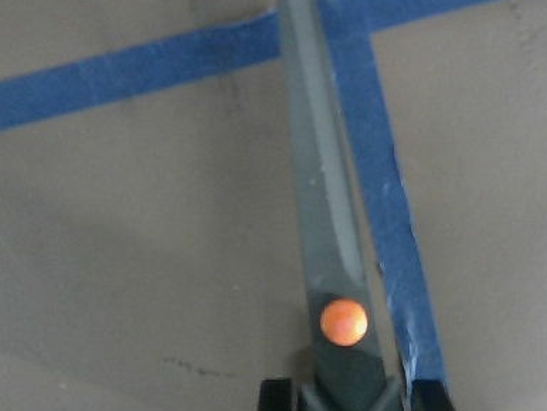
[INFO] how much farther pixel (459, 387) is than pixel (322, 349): 22 mm
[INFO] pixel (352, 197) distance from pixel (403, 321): 38 mm
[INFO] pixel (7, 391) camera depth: 158 mm
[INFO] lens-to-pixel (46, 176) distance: 152 mm
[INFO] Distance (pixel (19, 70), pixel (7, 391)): 75 mm
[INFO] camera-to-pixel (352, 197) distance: 140 mm
